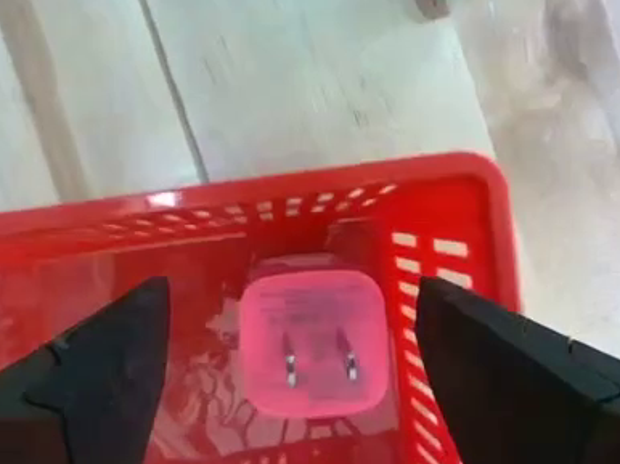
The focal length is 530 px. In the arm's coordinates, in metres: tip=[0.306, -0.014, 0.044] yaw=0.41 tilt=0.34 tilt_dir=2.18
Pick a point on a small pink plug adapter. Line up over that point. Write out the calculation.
Small pink plug adapter: pixel (314, 342)
Going straight down, the gripper lands at: (303, 292)
Offset right in the picture ≈ 0.002 m
Offset up in the picture ≈ -0.012 m
Picture right, in the arm's axes = (cos(yaw), sin(yaw)) = (cos(0.41), sin(0.41)) = (0.917, 0.399)
Picture up, in the arm's axes = (-sin(yaw), cos(yaw)) = (-0.399, 0.917)
Move = offset right × picture right + offset up × picture up = 0.002 × (0.917, 0.399) + (-0.012) × (-0.399, 0.917) = (0.007, -0.010) m
New position = tip + move = (0.306, -0.014) + (0.007, -0.010) = (0.313, -0.024) m
Length of the move = √(0.007² + (-0.010)²) = 0.012 m
Lined up already (within 0.02 m)? 0.012 < 0.02, so yes
